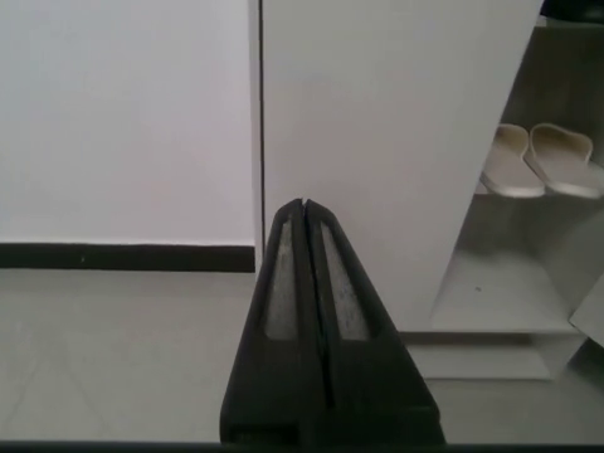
So how far away from us is the point at (230, 224) in this picture, in cm? Roughly is fine. Reply in plain English. -> It's about 82 centimetres away.
distance from camera to the point at (515, 210), in cm? Roughly is fine. Reply in plain English. -> It's 83 centimetres away.
What distance separates the point at (43, 385) from the camera, in cm? Roughly is fine. Reply in plain English. -> That's 66 centimetres.
Say how far the point at (453, 420) is from the point at (32, 219). In cm, please. Roughly is fine. Reply in plain English. -> My estimate is 86 centimetres.
Work out how far the point at (539, 160) is from the camera's viewpoint. In cm, please. Roughly is fine. Reply in plain English. -> I'd say 59 centimetres.
